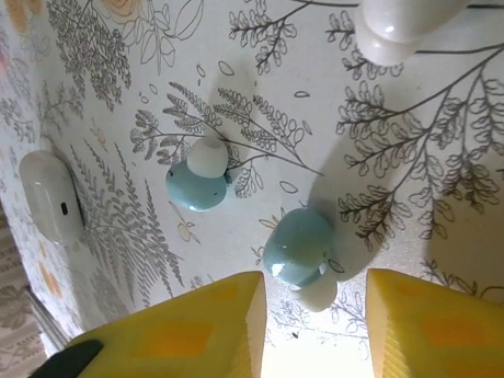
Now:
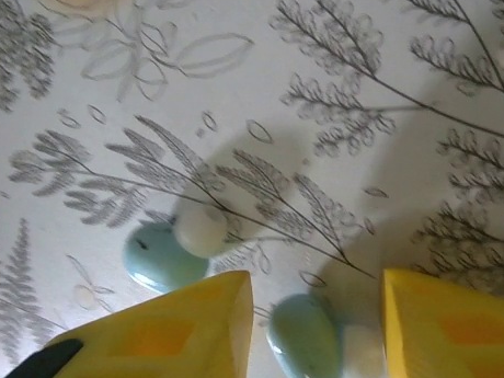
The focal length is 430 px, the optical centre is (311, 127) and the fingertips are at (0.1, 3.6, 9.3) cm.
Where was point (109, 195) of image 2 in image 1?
[173, 148]
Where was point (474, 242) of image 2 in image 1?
[380, 120]
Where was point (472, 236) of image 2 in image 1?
[376, 114]
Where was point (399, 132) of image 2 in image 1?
[299, 32]
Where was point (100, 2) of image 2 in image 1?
[134, 6]
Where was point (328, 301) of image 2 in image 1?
[302, 204]
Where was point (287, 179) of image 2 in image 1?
[250, 102]
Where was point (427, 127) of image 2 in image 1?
[315, 20]
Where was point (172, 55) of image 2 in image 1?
[172, 28]
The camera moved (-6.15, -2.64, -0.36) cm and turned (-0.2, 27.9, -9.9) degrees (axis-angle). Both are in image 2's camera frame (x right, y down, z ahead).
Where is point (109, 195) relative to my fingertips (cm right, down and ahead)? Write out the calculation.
In image 1: (173, 148)
Lens distortion: small
Corrected for the turn = (173, 148) rotated by (0.2, -27.9, 9.9) degrees = (-131, 98)
Disparity in x = -131 - 109 = -240 px
Pixels from centre = -131 - 311 = -442 px
Depth = (focal length * move right - pixels from centre * move ahead) / disparity = (430 * (-6.15) - (-442) * (-0.36)) / (-240) = (-2644.5 - 159.12) / (-240) = -2803.62 / (-240) = 11.7 cm
Right of the camera = (x - centre x) * depth / focal length = (109 - 311) * 11.7 / 430 = -5.5 cm
Down from the camera = (y - centre y) * depth / focal length = (195 - 127) * 11.7 / 430 = 1.9 cm
Offset = (right, down, depth) - fingertips = (-5.5, 1.9, 11.7) - (0.1, 3.6, 9.3) = (-5.6, -1.7, 2.4) cm
Would closing now pinch that exact spot? no
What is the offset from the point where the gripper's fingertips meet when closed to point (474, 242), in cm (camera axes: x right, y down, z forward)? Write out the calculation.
In image 1: (380, 120)
Lens distortion: small
Corrected for the turn = (380, 120) rotated by (0.2, -27.9, 9.9) degrees = (166, 112)
Disparity in x = 166 - 474 = -308 px
Pixels from centre = 166 - 311 = -145 px
Depth = (focal length * move right - pixels from centre * move ahead) / disparity = (430 * (-6.15) - (-145) * (-0.36)) / (-308) = (-2644.5 - 52.2) / (-308) = -2696.7 / (-308) = 8.8 cm
Right of the camera = (x - centre x) * depth / focal length = (474 - 311) * 8.8 / 430 = 3.3 cm
Down from the camera = (y - centre y) * depth / focal length = (242 - 127) * 8.8 / 430 = 2.4 cm
Offset = (right, down, depth) - fingertips = (3.3, 2.4, 8.8) - (0.1, 3.6, 9.3) = (3.2, -1.2, -0.5) cm
Would closing now pinch that exact spot? maybe
